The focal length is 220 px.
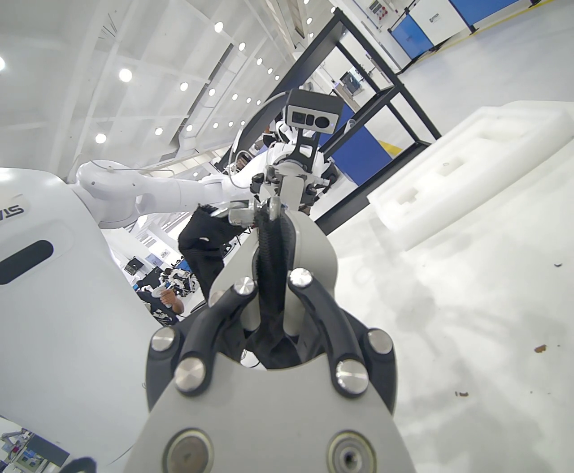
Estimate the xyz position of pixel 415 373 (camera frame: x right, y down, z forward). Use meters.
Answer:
(0.164, 0.166, 0.234)

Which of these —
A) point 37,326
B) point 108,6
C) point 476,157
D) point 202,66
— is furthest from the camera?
point 202,66

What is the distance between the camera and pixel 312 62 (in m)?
0.912

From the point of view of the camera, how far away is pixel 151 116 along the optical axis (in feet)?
15.740

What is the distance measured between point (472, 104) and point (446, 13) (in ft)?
8.572

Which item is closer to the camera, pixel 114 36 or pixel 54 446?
pixel 54 446

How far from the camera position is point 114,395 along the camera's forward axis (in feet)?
0.876

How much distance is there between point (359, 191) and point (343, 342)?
1342 mm

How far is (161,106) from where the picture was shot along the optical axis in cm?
477.3

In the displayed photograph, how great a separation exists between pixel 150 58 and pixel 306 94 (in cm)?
515.0

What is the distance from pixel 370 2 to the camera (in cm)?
398.6

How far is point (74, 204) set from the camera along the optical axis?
1.001 feet

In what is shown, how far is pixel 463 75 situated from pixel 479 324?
3162 millimetres

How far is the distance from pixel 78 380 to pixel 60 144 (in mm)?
4909

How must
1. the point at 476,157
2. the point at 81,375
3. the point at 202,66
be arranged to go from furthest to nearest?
the point at 202,66
the point at 476,157
the point at 81,375

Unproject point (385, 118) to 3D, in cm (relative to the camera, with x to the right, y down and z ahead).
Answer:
(174.1, -173.7, 321.3)

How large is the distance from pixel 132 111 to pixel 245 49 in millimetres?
3337

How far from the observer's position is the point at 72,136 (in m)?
3.627

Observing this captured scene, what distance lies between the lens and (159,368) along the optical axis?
0.064m

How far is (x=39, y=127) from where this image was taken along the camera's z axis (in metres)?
2.991

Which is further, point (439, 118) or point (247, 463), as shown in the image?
point (439, 118)

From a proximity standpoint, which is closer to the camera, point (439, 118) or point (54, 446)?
point (54, 446)

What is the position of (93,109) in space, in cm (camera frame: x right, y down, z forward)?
(-309.6, -208.8, 354.3)
